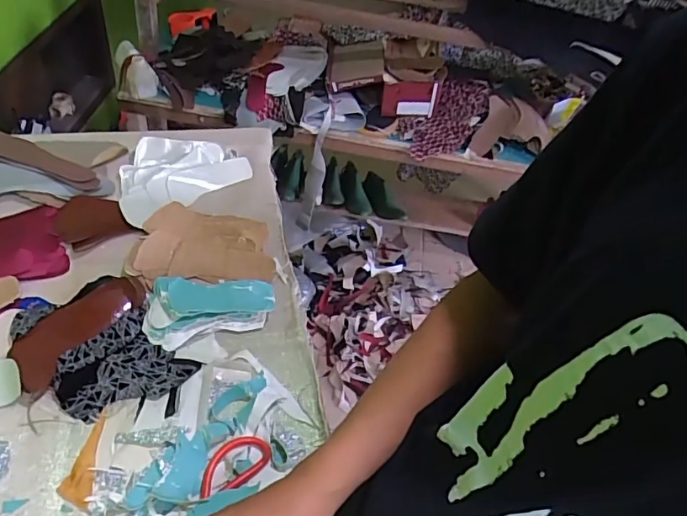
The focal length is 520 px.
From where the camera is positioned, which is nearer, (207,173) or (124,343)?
(124,343)

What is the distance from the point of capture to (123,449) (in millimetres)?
627

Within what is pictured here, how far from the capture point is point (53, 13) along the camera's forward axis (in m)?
1.453

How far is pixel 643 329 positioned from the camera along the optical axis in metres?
0.233

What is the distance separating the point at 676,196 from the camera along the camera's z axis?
246 millimetres

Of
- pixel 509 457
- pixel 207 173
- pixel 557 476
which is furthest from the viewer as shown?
pixel 207 173

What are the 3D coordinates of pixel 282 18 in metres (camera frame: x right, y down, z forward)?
(-0.171, -0.658, 1.392)

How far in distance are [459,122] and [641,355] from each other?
1198mm

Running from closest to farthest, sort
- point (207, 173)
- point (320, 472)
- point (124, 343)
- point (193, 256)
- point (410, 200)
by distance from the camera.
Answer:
point (320, 472), point (124, 343), point (193, 256), point (207, 173), point (410, 200)

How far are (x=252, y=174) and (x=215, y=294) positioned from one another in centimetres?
29.9

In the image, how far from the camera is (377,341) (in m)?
1.704

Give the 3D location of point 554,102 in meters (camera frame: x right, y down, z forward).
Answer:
(0.569, -0.426, 1.456)

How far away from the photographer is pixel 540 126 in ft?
4.529

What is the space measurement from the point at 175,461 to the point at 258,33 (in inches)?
48.92

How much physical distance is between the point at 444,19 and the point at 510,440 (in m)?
1.305

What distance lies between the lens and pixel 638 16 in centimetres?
126.0

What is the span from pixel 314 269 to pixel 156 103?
0.812 meters

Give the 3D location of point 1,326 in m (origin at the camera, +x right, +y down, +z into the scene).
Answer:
(-0.475, 0.095, 0.676)

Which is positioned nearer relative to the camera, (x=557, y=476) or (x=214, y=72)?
(x=557, y=476)

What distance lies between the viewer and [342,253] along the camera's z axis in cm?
193.0

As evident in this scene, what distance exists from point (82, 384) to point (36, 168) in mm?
408

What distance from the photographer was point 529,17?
1.368 metres

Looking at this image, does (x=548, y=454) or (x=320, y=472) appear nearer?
(x=548, y=454)
